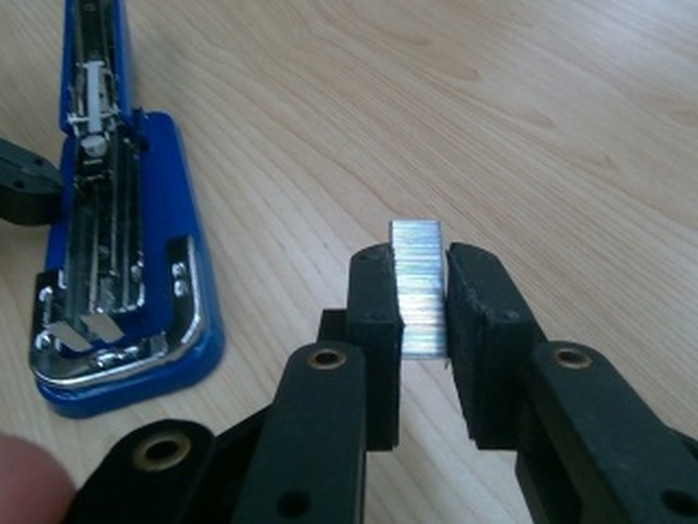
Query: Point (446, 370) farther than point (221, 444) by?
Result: About 90 millimeters.
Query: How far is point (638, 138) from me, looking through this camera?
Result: About 213 millimeters.
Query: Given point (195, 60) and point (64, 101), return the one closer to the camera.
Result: Point (64, 101).
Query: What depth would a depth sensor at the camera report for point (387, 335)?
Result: About 75 millimeters.
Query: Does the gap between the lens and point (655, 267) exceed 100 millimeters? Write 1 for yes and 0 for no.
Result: 1
